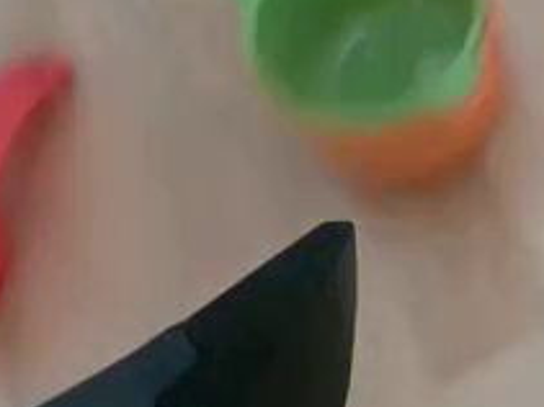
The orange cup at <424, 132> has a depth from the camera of 25.2cm.
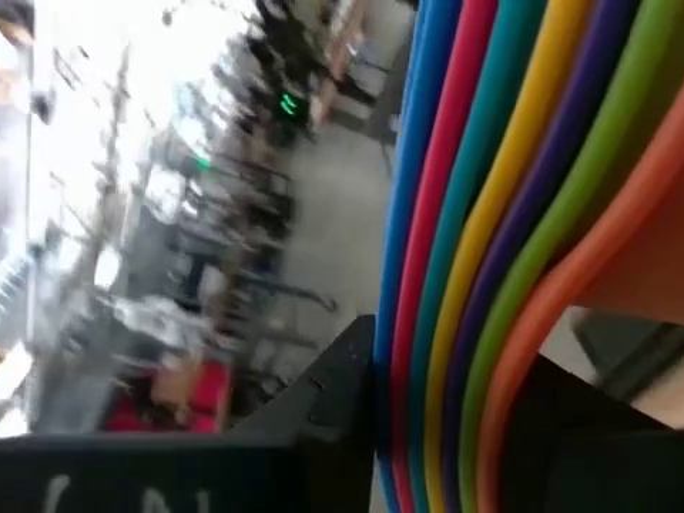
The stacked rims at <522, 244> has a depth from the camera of 6.0cm.
